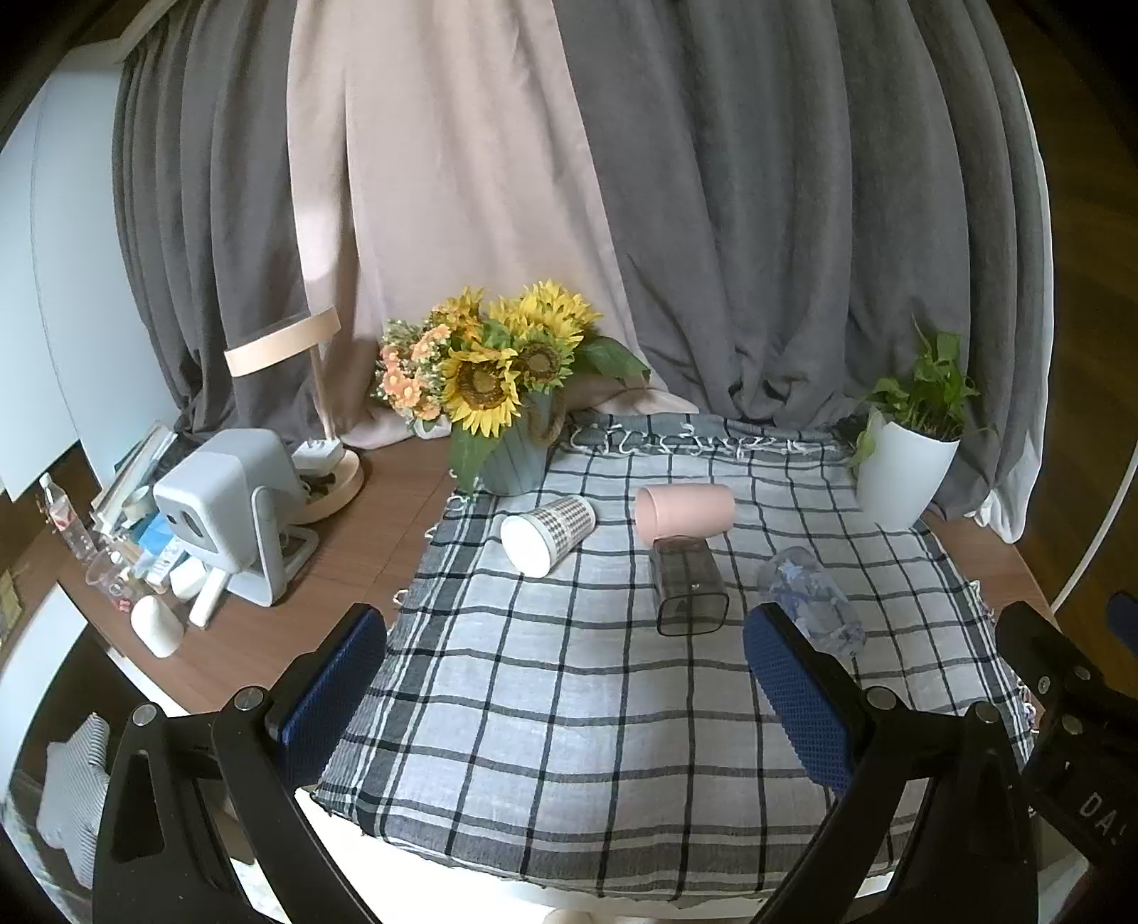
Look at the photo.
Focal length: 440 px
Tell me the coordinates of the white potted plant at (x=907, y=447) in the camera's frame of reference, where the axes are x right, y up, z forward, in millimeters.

411, 42, 406

